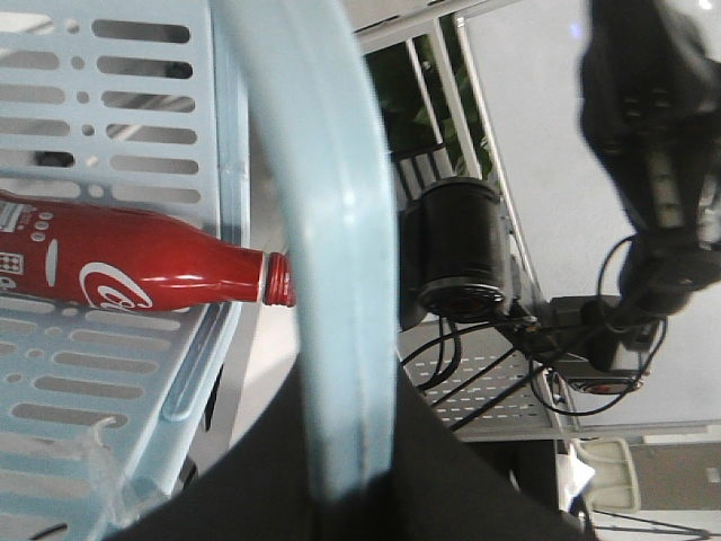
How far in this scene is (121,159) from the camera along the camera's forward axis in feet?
1.004

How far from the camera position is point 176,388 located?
264 mm

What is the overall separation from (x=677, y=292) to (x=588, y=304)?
15.8 centimetres

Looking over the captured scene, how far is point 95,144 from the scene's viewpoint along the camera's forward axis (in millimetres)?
301

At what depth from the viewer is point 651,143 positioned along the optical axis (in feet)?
0.933

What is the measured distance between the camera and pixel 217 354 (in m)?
0.294

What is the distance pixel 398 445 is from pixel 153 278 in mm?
225

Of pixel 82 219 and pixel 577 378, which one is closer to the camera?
pixel 82 219

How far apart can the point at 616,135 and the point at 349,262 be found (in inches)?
10.06

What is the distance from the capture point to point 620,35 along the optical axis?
0.252 m

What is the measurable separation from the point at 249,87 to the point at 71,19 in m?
0.248

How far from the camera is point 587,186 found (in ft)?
3.723

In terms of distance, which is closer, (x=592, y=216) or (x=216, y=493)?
(x=216, y=493)

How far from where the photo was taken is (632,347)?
52.7cm

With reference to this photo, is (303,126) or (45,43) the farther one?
(45,43)

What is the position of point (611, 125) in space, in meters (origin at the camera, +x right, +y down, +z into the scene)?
(0.130, -0.059, 0.275)

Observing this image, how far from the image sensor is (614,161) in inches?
11.75

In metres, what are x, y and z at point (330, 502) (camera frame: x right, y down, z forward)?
(-0.002, 0.034, 0.075)

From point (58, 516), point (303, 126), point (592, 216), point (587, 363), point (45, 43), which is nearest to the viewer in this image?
point (303, 126)

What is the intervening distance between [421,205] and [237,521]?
397 mm

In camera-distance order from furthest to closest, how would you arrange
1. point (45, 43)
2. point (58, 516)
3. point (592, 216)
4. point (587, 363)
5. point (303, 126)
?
point (592, 216)
point (587, 363)
point (45, 43)
point (58, 516)
point (303, 126)

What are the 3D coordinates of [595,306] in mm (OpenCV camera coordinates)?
(250, 59, 562)

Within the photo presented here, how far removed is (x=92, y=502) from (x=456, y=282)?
0.269 metres
